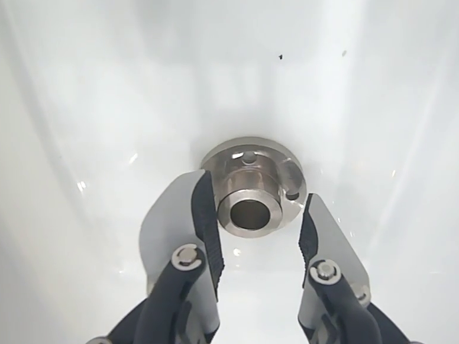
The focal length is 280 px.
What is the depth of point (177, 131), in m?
0.130
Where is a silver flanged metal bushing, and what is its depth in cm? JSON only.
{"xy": [251, 187], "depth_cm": 12.3}
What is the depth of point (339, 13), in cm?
10.3
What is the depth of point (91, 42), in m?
0.107
